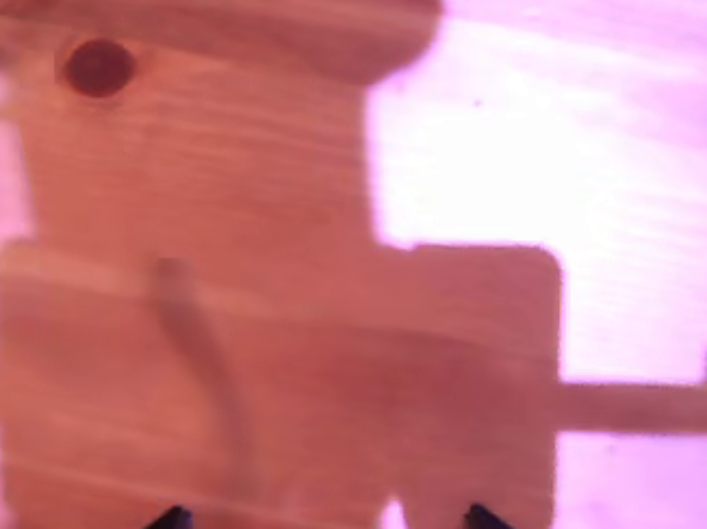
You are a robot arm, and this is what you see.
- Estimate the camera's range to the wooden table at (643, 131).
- 20.1 centimeters.
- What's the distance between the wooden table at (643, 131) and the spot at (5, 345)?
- 14.1 centimeters.
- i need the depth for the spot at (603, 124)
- 20.1 centimeters.
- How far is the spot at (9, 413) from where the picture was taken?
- 21.2 centimeters.
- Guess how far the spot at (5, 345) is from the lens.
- 21.0 centimeters.
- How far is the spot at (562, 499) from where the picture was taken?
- 21.1 centimeters.
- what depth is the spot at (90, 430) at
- 21.2 centimeters.
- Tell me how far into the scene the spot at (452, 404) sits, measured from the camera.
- 20.9 centimeters.
